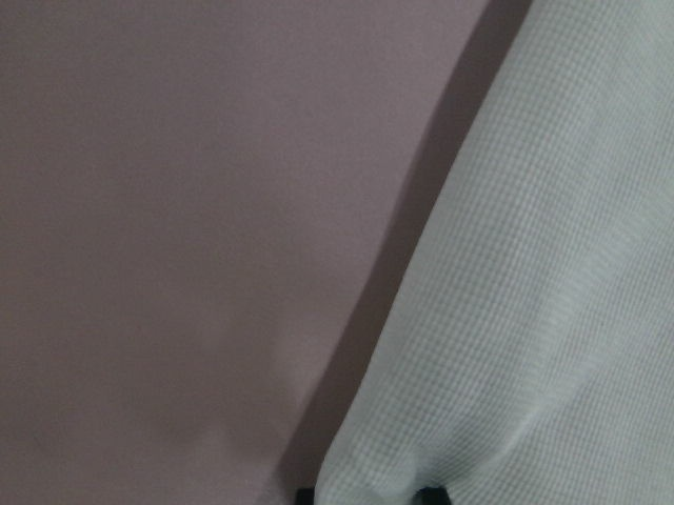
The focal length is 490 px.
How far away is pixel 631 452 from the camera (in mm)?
162

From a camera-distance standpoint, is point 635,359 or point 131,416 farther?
point 635,359

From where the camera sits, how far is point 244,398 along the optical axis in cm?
14.8

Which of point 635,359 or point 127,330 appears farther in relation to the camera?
point 635,359

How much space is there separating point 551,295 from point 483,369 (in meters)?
0.031

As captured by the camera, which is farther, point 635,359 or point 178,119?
point 635,359

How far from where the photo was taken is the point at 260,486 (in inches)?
5.88

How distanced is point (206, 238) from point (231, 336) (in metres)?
0.030

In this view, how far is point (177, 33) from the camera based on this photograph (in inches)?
5.49

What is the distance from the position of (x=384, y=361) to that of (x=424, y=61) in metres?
0.093

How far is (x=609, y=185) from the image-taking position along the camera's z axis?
153 millimetres

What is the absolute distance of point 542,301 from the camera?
0.472 feet

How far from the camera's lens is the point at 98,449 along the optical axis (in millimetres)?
142

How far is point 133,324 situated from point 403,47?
4.58 inches

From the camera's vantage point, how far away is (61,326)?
13.9cm

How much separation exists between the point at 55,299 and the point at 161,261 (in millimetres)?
31

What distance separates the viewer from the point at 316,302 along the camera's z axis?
0.150m

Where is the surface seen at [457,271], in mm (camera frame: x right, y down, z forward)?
(34, 5, 140)

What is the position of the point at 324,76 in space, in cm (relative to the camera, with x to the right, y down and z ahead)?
(-0.4, -5.4, 14.7)

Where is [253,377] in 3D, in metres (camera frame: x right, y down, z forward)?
(-0.025, 0.037, 0.148)

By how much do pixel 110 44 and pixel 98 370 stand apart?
93mm
